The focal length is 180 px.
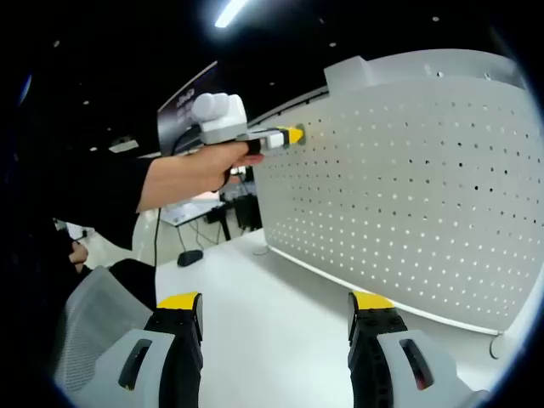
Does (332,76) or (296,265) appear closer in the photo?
(296,265)

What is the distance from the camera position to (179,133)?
767 millimetres

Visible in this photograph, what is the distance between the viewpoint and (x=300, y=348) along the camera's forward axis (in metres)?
0.217

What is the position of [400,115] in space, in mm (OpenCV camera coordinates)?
(170, -127, 173)

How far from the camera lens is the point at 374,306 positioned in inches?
3.19

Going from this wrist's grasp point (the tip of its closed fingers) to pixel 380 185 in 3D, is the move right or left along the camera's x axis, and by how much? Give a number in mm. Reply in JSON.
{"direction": "right", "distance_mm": 147}

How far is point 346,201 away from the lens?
0.968ft

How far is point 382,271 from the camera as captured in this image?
0.262 m

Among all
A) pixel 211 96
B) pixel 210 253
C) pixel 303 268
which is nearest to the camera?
pixel 211 96

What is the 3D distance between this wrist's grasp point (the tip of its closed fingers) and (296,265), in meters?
0.345

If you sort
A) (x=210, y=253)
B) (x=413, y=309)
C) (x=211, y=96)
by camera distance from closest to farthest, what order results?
(x=211, y=96), (x=413, y=309), (x=210, y=253)

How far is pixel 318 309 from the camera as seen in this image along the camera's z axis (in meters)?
0.294

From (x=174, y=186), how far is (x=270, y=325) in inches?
11.02

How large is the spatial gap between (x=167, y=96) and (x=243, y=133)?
364.7 centimetres

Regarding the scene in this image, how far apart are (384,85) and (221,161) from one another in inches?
10.30

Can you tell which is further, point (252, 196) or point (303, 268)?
point (252, 196)

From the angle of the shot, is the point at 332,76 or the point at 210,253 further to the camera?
the point at 332,76

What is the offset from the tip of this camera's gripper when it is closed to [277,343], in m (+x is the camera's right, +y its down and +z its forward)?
(-0.007, 0.162, 0.104)

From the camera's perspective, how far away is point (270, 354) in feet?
0.692

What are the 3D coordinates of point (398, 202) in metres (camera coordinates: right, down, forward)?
(0.179, -0.010, 0.217)

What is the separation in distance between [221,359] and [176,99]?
1.074m

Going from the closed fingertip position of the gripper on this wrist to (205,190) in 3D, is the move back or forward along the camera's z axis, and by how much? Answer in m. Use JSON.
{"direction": "forward", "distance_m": 0.130}

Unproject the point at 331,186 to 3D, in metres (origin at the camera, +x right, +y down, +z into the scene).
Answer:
(0.104, -0.042, 0.313)

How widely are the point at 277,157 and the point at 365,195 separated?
23.1 cm

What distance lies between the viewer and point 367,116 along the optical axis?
214 millimetres

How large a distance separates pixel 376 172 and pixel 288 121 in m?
0.213

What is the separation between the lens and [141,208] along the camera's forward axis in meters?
0.223
